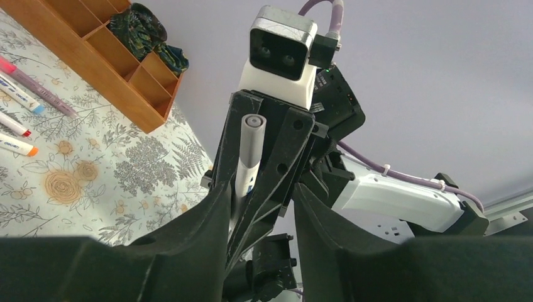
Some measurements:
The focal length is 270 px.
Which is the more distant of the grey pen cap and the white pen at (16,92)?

white pen

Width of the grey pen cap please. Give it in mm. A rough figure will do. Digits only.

12

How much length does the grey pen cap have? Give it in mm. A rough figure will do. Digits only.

29

